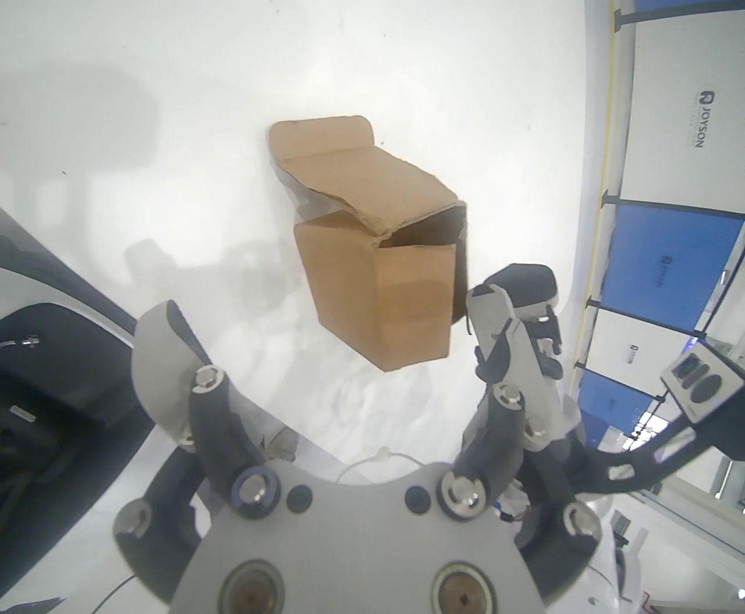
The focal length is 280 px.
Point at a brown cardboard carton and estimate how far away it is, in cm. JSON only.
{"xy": [384, 263], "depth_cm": 13.5}
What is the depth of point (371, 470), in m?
0.354
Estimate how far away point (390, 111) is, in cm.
20.3
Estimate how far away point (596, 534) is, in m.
0.063
